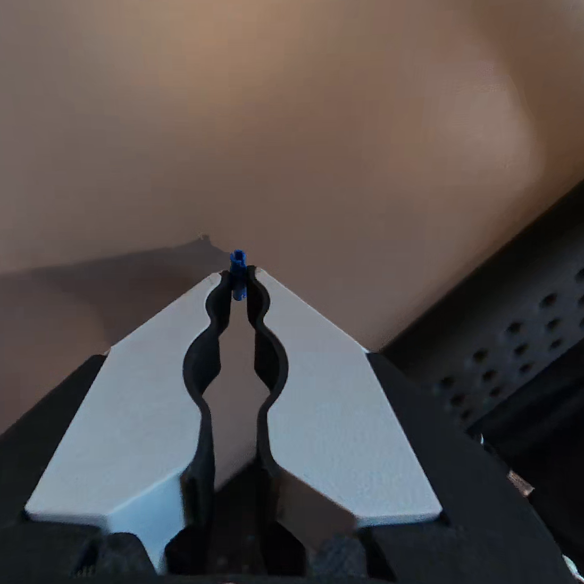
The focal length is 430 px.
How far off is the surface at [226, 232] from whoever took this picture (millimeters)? approximately 153mm
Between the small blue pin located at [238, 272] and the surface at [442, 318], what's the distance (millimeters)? approximately 127mm
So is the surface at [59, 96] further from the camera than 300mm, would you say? no
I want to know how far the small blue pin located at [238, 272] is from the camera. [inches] approximately 5.3in
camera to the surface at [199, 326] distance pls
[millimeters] approximately 102mm
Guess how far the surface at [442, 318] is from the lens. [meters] approximately 0.223m
